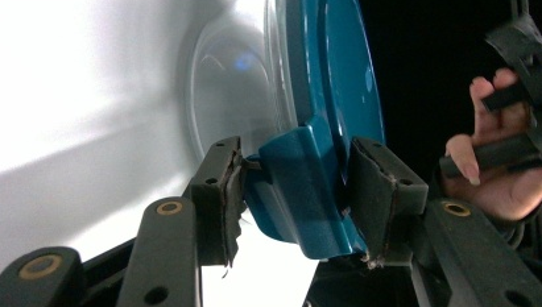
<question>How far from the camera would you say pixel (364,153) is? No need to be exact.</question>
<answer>I'd say 9 cm.</answer>
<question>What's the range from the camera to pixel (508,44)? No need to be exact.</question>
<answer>It's roughly 21 cm from the lens.</answer>
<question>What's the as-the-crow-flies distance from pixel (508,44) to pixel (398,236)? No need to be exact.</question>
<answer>That's roughly 22 cm.</answer>
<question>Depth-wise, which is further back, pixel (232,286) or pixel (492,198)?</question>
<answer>Pixel (492,198) is the more distant one.</answer>
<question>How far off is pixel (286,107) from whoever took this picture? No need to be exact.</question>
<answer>Depth: 10 cm.</answer>
